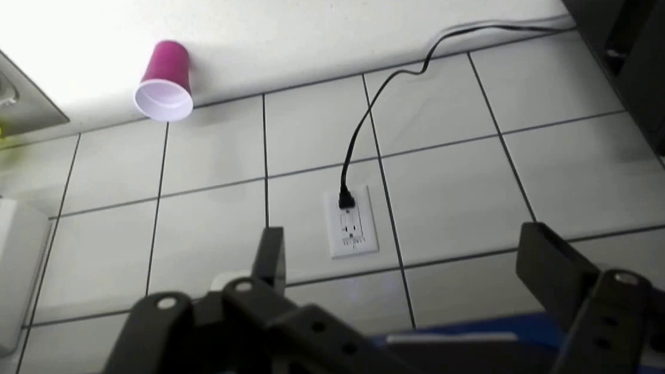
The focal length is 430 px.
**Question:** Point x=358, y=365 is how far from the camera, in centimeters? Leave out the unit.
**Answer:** 7.8

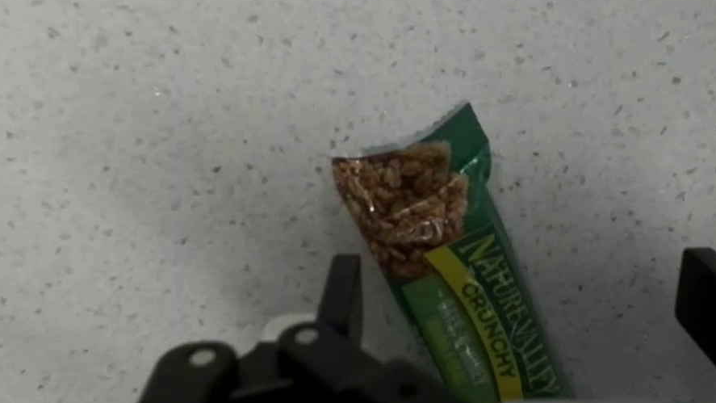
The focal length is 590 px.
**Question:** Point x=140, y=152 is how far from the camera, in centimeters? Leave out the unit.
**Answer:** 20.5

